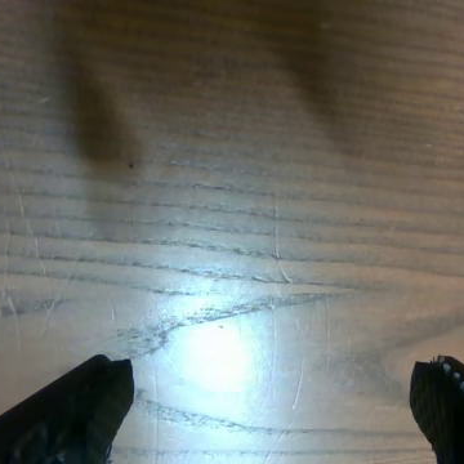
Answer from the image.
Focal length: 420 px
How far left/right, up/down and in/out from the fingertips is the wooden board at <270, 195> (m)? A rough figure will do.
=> left: 0.00m, up: 0.02m and forward: 0.07m
